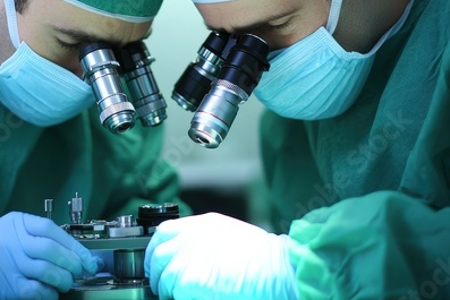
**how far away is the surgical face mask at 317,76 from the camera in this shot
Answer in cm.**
136.0 cm

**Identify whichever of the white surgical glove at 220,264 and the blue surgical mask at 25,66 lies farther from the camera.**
the blue surgical mask

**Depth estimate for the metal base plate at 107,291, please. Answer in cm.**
120.5 cm

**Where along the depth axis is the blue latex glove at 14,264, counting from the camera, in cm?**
120.6 cm

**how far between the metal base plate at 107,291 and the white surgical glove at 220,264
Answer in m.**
0.137 m

